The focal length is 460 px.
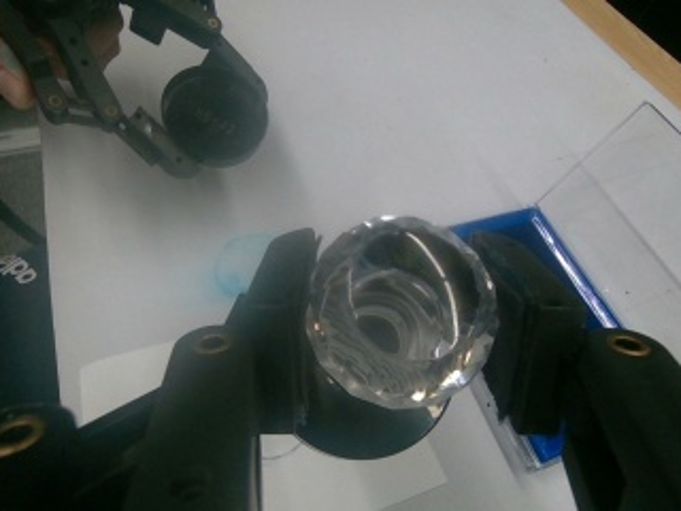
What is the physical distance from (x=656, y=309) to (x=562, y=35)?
0.300 metres

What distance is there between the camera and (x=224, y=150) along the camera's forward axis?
0.820 feet

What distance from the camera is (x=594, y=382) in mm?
65

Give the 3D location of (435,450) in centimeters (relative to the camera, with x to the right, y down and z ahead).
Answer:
(4.5, 9.3, 21.9)

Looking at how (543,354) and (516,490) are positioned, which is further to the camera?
(516,490)

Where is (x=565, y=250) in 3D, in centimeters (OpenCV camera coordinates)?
(13.5, -0.3, 27.4)

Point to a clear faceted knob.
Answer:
(399, 309)

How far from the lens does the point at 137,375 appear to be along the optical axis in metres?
0.225

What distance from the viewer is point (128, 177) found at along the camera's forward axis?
291 mm

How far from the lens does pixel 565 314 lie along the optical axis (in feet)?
0.241

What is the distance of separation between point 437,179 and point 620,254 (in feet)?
0.426

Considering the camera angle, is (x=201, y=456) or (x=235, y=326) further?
(x=235, y=326)

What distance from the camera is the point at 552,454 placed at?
20.8 cm

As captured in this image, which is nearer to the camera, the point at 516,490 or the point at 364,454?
the point at 364,454

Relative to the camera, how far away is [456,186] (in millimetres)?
316

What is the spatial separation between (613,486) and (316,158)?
0.916 feet

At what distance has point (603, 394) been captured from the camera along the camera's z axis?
62mm

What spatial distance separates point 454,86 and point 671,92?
0.239m
